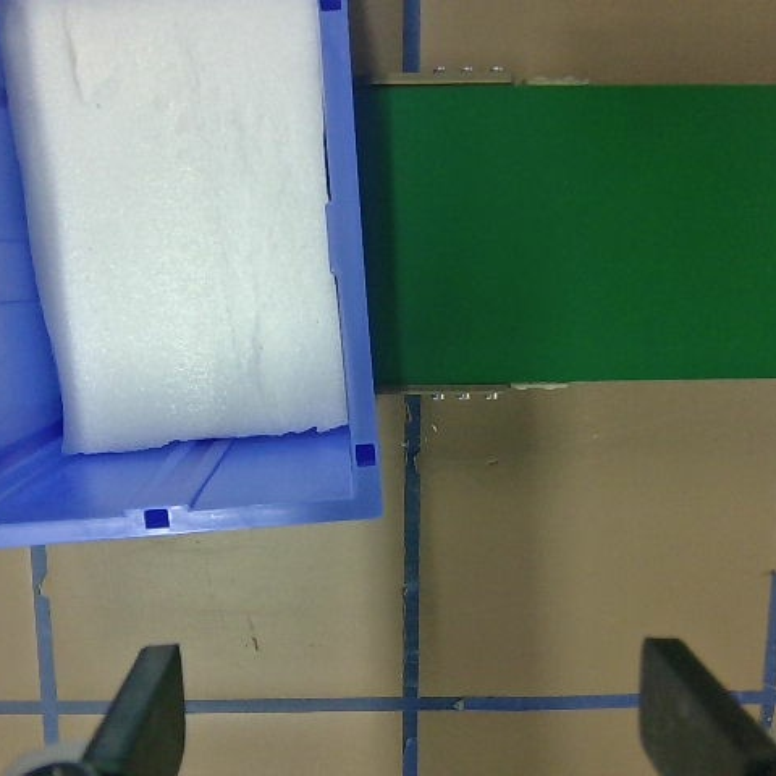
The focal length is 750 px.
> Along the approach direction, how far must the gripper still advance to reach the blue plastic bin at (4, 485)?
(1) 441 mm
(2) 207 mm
(2)
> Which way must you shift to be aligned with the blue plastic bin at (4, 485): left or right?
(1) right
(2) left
(2)
